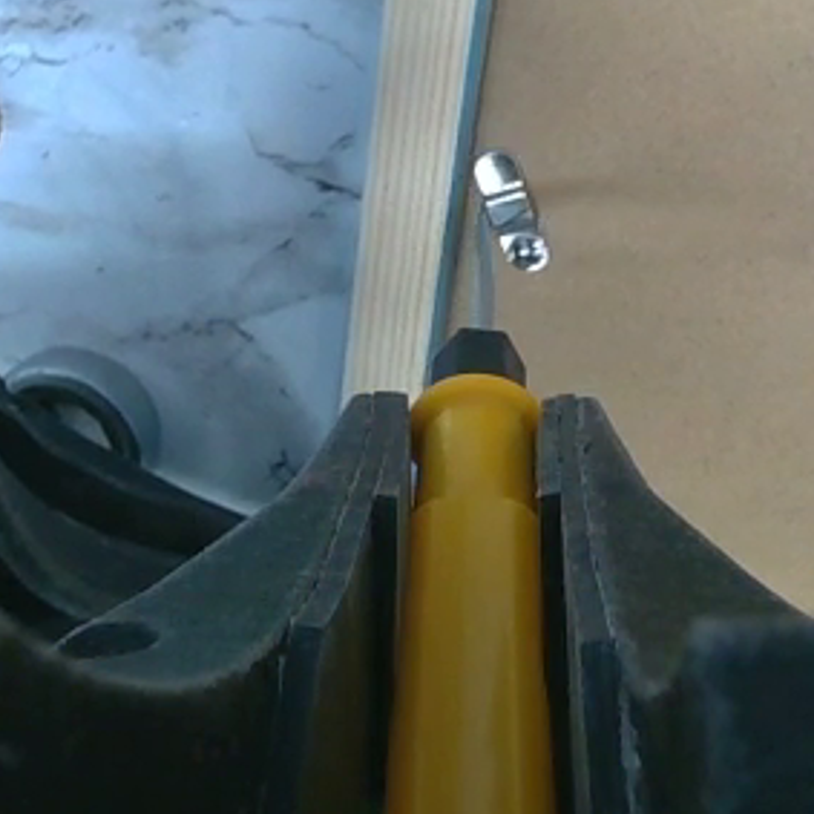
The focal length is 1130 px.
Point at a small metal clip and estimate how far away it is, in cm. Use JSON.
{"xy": [510, 211], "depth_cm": 20.3}
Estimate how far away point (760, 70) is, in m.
0.188
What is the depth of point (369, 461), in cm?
11.5
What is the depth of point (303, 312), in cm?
22.9
